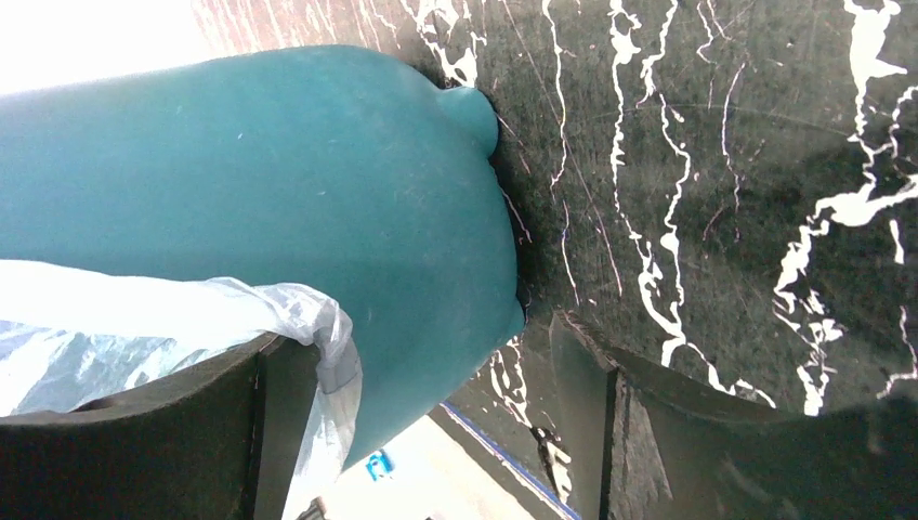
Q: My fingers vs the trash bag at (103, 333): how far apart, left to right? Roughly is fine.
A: left by 9cm
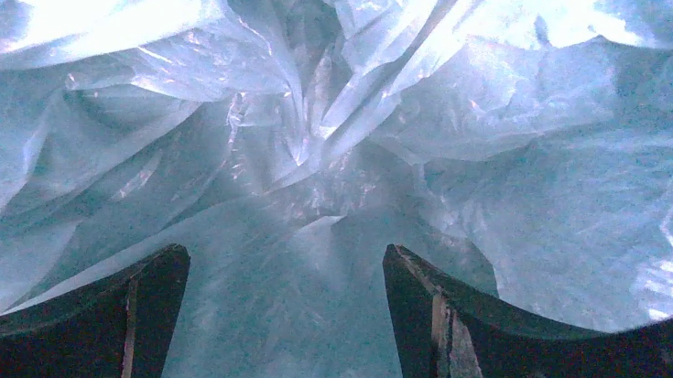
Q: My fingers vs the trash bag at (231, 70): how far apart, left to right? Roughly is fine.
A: left by 1cm
